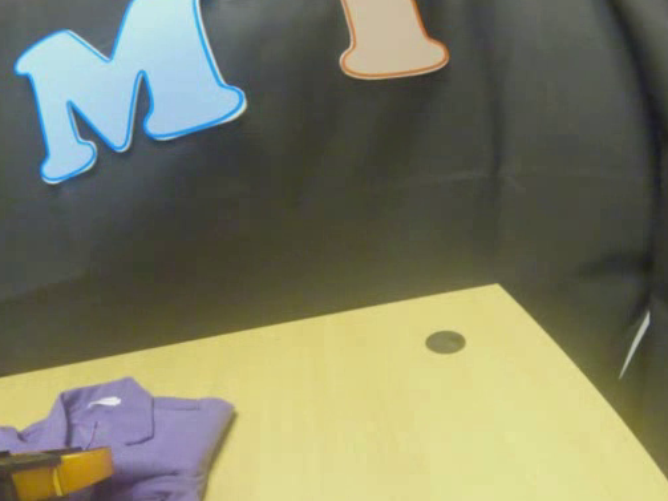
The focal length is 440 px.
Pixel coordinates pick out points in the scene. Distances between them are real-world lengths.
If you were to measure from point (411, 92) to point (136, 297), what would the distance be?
22.07 inches

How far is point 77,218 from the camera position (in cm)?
60.0

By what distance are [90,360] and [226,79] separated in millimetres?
602

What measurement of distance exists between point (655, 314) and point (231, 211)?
688mm

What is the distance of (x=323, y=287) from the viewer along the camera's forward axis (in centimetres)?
67.7

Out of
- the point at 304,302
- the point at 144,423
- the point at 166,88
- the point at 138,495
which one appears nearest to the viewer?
the point at 138,495

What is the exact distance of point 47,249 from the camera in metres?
0.613

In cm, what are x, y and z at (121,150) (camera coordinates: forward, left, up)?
(56.7, 30.5, 18.5)

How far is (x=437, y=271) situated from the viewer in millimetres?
684

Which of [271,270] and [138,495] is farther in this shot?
[271,270]

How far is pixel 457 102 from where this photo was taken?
59.2 cm

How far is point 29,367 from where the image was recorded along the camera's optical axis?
2.232 ft

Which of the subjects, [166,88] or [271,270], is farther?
[271,270]

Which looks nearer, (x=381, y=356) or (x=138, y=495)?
(x=138, y=495)

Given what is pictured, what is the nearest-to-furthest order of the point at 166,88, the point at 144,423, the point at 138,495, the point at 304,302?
the point at 138,495 < the point at 144,423 < the point at 166,88 < the point at 304,302

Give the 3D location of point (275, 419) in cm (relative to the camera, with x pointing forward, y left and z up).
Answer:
(45.9, 6.8, -22.2)

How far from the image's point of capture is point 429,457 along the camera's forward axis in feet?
1.189

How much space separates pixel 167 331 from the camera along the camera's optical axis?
677 millimetres

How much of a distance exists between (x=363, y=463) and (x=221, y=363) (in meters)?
0.309

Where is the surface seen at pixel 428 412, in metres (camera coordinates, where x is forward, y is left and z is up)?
(0.431, -0.108, -0.198)

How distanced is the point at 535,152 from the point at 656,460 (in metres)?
0.596

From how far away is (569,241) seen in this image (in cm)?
61.3

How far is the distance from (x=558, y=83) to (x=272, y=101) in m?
0.424
